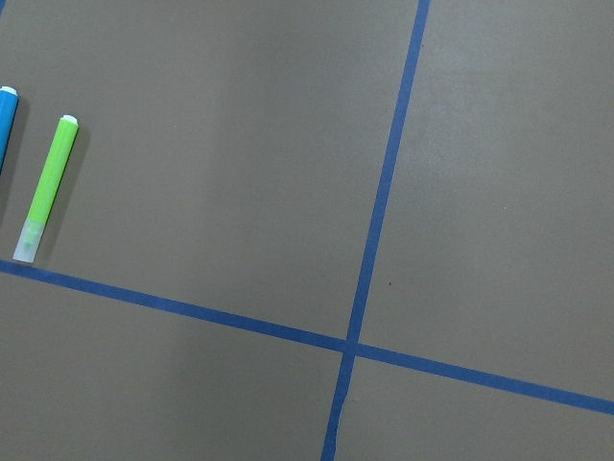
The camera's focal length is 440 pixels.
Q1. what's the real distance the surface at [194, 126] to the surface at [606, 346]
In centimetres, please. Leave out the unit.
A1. 38.8

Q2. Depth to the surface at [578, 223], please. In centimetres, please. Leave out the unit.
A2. 36.5

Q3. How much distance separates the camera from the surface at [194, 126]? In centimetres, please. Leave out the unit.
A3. 39.7

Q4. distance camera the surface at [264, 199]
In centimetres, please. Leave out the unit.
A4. 38.2

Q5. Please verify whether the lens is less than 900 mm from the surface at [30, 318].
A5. Yes.

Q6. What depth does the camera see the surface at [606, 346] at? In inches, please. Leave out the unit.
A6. 13.7

